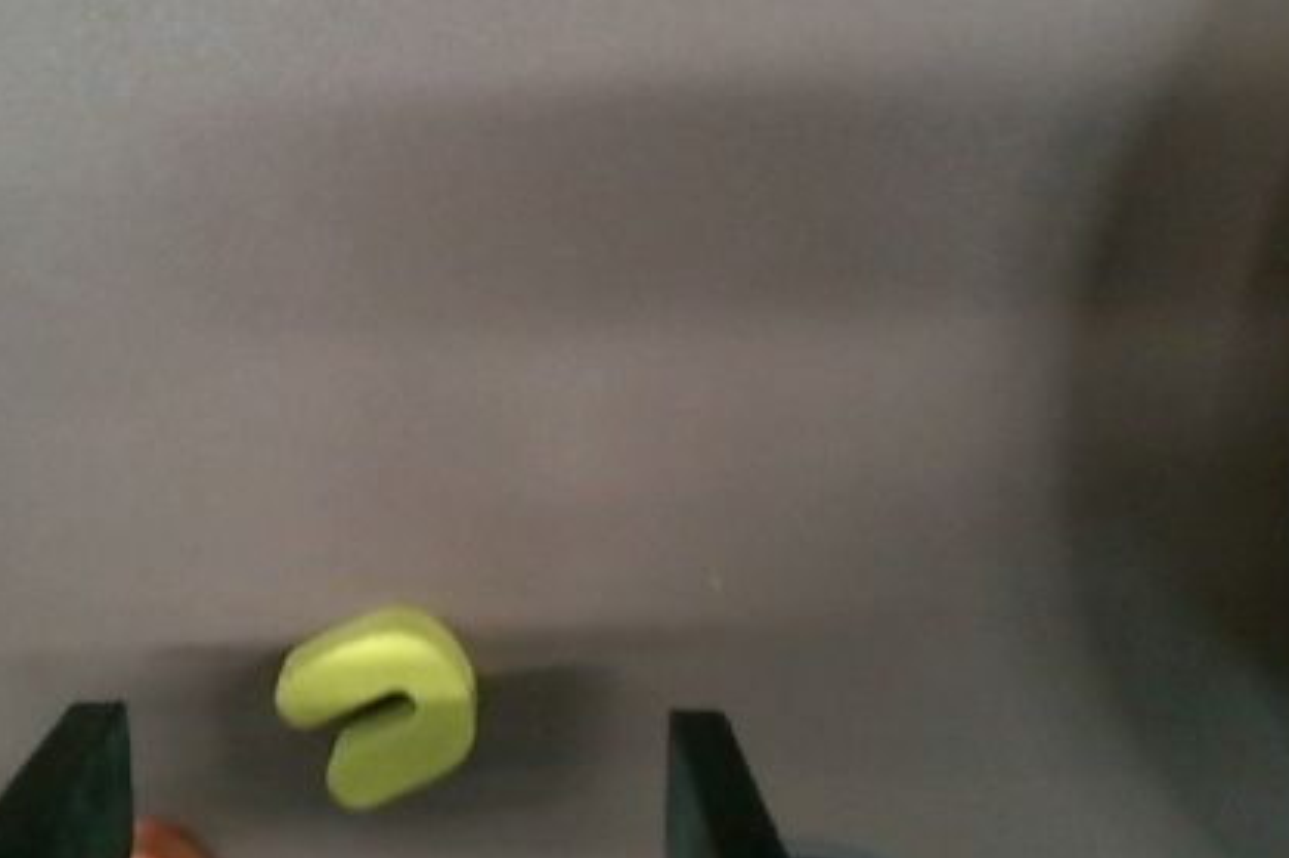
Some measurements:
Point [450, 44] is 0.0cm above the tabletop.
